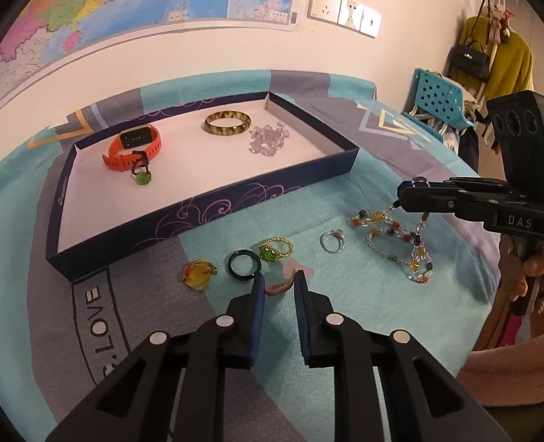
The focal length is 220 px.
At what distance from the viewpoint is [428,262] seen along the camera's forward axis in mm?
161

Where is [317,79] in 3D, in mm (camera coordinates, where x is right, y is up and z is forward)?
(105, 336, 436)

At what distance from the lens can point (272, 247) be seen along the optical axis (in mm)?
157

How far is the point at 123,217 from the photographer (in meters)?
0.157

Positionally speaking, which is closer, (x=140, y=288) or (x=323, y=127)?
(x=140, y=288)

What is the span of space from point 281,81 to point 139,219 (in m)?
0.418

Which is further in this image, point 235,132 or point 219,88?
point 219,88

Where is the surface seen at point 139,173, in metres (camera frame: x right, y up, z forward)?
(-0.127, 0.045, 0.179)

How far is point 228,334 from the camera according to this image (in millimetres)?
71

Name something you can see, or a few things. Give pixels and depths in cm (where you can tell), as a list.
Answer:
- green pendant (143, 177): 18.0 cm
- silver ring (332, 241)
- teal stool (438, 96): 55.8 cm
- dark blue tray (219, 214): 16.6 cm
- clear bead bracelet (269, 139)
- multicoloured bead necklace (401, 239)

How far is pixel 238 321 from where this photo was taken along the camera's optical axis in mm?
79

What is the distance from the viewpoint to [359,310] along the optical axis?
0.132 meters

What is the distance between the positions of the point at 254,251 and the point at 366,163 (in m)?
0.188

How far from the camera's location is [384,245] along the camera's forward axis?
0.171 meters

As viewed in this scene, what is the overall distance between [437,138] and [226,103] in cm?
81.1

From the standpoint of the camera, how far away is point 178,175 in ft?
0.642

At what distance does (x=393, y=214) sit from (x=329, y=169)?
0.080 m

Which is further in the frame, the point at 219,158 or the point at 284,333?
the point at 219,158
